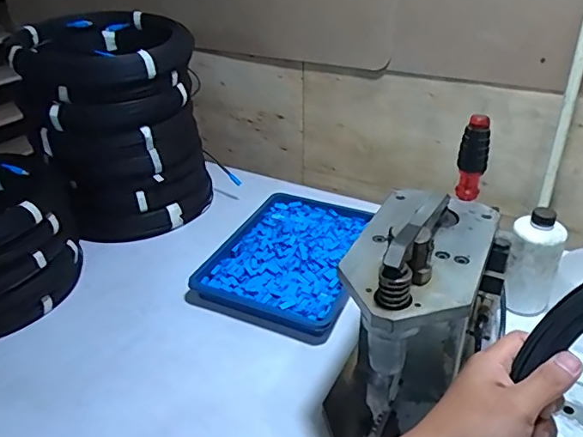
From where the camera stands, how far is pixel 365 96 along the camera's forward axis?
3.450 ft

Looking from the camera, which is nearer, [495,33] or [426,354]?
[426,354]

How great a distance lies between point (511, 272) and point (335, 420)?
332 millimetres

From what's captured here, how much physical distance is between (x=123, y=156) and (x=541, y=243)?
66.8 centimetres

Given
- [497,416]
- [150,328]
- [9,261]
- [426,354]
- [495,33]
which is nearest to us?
[497,416]

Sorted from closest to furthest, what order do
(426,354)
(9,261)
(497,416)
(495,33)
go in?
1. (497,416)
2. (426,354)
3. (9,261)
4. (495,33)

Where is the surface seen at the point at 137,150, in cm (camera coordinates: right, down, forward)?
(-26.2, -11.6, 85.9)

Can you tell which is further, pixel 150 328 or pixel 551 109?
pixel 551 109

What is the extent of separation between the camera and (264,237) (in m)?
0.897

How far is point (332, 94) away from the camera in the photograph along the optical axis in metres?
1.101

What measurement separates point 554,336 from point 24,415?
23.39 inches

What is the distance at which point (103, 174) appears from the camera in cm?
86.4

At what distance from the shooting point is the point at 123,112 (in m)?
0.810

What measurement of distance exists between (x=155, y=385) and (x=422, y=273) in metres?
0.383

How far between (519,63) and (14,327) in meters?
0.929

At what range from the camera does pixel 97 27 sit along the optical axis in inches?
36.42

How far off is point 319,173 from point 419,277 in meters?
0.759

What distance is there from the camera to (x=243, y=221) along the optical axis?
36.36 inches

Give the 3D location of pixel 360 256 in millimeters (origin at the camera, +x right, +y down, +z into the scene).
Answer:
(72, 39, 527)

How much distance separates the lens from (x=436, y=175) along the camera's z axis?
42.17 inches

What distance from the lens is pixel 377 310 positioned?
45.9 centimetres

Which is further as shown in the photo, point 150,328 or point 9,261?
point 150,328

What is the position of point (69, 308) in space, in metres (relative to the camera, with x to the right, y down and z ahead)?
(-0.339, 0.137, 0.777)
